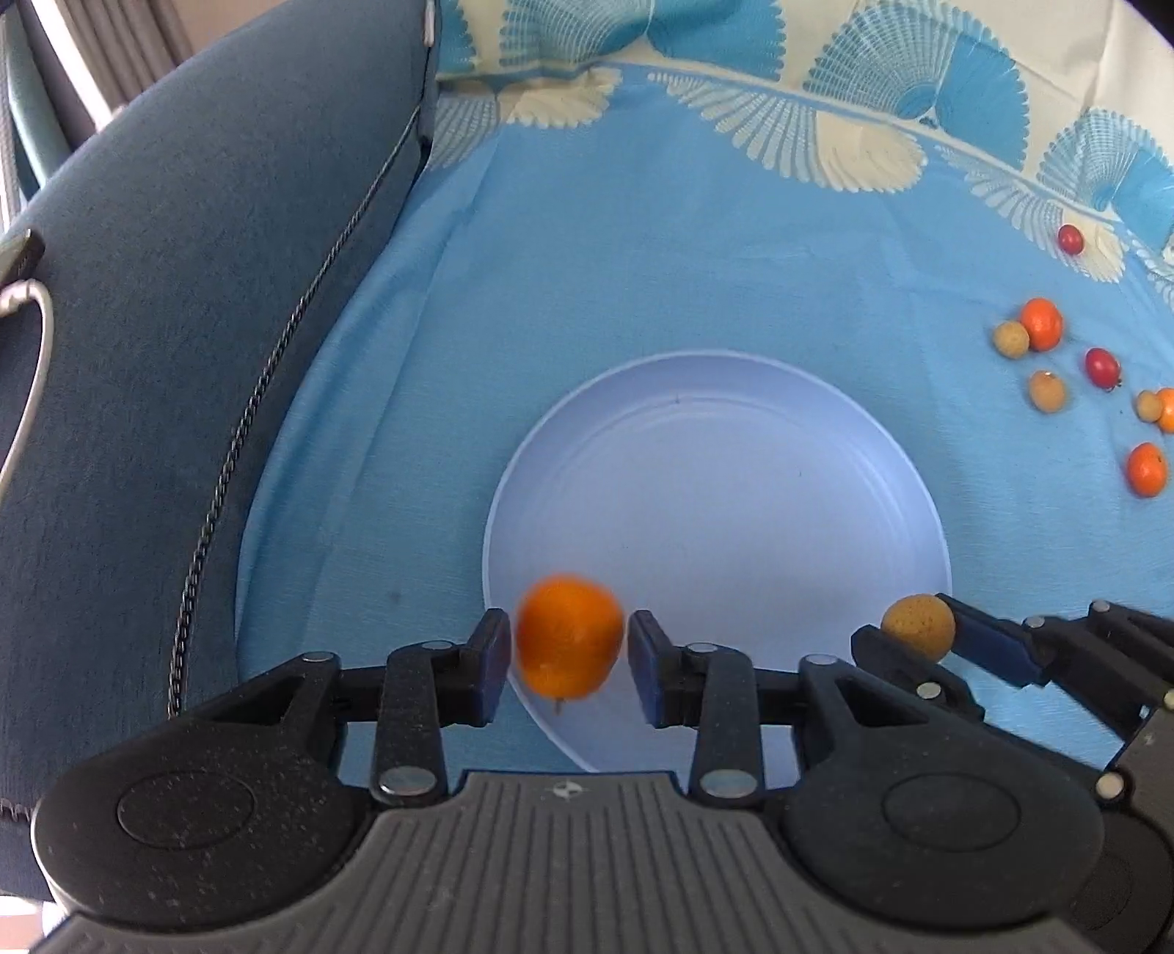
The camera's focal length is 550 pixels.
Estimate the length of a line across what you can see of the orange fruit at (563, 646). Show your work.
Real size ≈ 3.4 cm
Edge pixels: (547, 697), (586, 579)
Size in pixels = √((586 - 547)² + (697 - 579)²) = 124 px
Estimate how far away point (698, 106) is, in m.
0.360
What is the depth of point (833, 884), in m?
0.040
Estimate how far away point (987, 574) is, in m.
0.215
